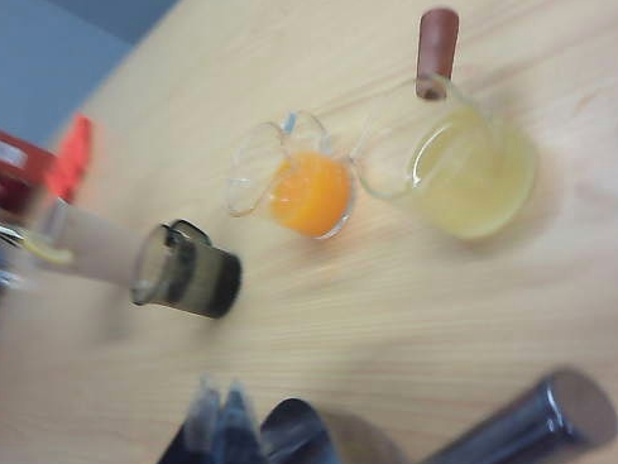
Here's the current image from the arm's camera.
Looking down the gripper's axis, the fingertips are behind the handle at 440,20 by 21.6 cm.
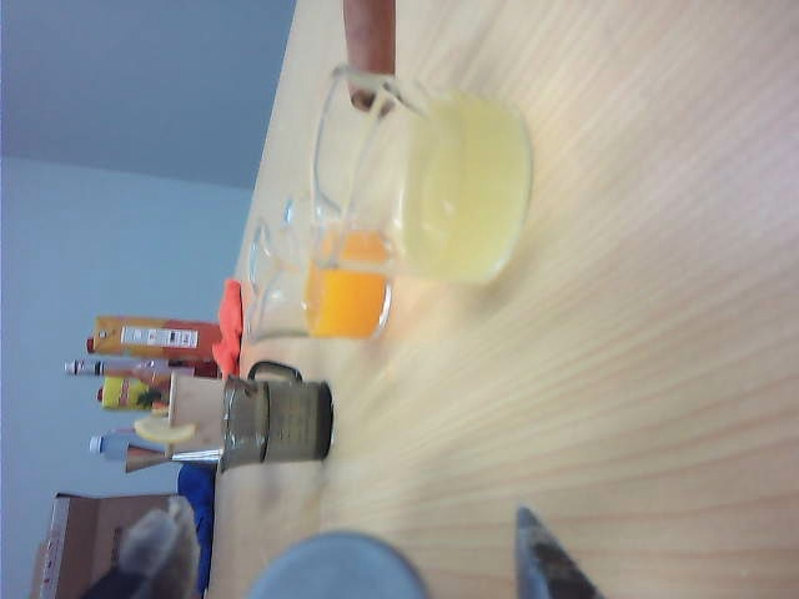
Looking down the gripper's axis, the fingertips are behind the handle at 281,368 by 24.0 cm.
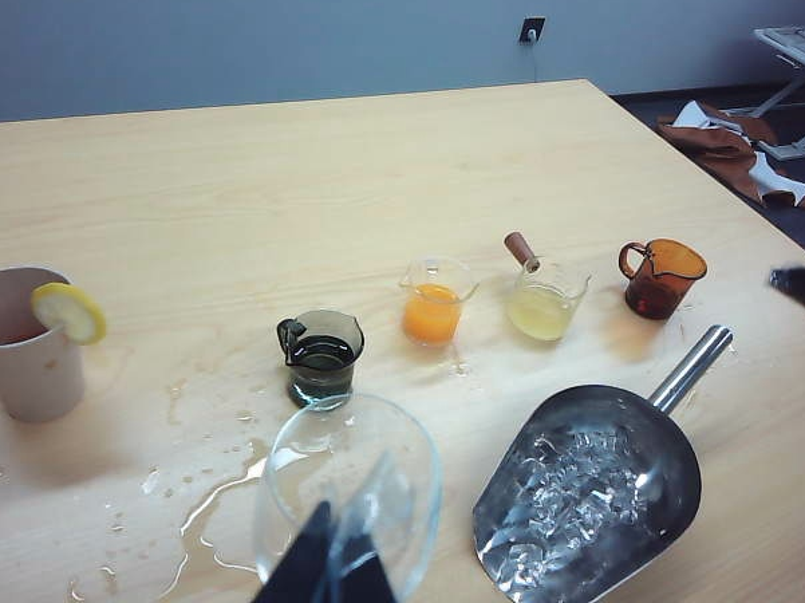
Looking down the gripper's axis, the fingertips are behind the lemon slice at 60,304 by 26.0 cm.
